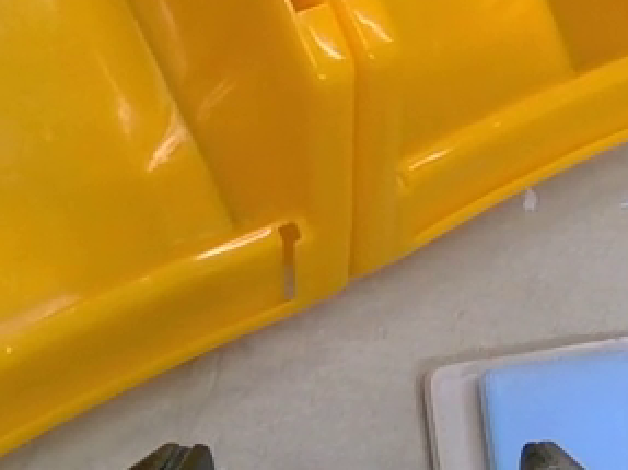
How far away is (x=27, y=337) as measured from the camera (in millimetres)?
186

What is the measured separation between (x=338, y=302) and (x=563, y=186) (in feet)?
0.274

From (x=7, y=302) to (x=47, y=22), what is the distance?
6.9 cm

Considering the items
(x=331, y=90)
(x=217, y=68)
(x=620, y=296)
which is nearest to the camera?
(x=331, y=90)

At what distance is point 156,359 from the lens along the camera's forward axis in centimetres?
20.5

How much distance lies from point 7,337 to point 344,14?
8.9cm

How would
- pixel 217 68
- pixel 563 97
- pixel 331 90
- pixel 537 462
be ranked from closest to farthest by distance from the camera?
pixel 537 462
pixel 331 90
pixel 217 68
pixel 563 97

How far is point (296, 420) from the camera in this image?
9.65 inches

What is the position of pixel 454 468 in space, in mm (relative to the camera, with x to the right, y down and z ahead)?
(39, 65, 257)

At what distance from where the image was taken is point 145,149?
24.2cm

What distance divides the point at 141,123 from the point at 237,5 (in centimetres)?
6.0

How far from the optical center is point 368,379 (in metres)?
0.254

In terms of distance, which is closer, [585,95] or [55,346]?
[55,346]

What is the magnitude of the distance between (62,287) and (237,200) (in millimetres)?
47

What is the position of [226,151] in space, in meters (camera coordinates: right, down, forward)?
(-0.020, -0.020, 0.231)

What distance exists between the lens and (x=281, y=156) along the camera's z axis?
0.667 feet

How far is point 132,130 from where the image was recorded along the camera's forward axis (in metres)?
0.241

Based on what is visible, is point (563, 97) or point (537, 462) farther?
point (563, 97)

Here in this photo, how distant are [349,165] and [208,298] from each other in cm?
4.1

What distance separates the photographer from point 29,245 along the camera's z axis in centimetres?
22.9

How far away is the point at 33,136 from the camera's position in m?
0.234

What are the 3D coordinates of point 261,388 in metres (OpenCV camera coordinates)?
(-0.013, 0.040, 0.243)

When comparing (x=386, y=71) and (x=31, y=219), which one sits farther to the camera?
(x=31, y=219)
